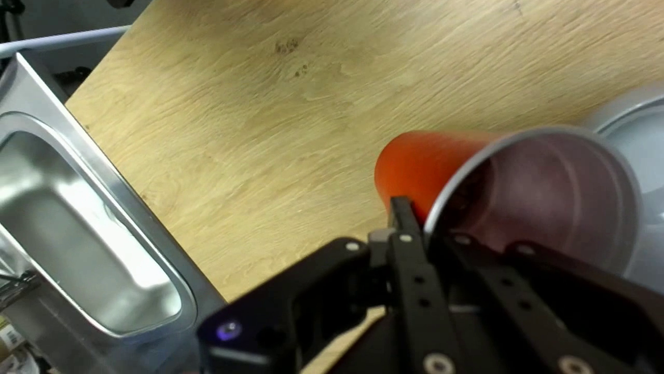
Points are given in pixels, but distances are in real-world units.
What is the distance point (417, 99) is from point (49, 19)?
2.165 m

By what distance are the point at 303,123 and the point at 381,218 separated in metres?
0.141

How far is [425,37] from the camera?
336 millimetres

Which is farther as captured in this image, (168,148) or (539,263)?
(168,148)

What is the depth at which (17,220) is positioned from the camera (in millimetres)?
893

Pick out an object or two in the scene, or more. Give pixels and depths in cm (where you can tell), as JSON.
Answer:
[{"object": "cup", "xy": [415, 161]}, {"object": "bowl", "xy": [620, 109], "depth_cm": 28.6}]

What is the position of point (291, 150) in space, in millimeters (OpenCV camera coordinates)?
(-50, -42, 444)

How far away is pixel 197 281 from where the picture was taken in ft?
2.110

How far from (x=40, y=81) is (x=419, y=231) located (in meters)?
0.658

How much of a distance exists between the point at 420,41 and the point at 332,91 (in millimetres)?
100

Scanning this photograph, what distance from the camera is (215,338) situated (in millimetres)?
84

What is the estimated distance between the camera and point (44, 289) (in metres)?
0.931

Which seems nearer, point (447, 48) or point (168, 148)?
point (447, 48)

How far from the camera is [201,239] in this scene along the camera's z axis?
57.9cm

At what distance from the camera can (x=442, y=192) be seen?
0.135 m

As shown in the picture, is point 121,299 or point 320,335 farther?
point 121,299

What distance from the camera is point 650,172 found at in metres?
0.307

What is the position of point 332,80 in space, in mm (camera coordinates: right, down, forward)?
(-2, -108, 385)
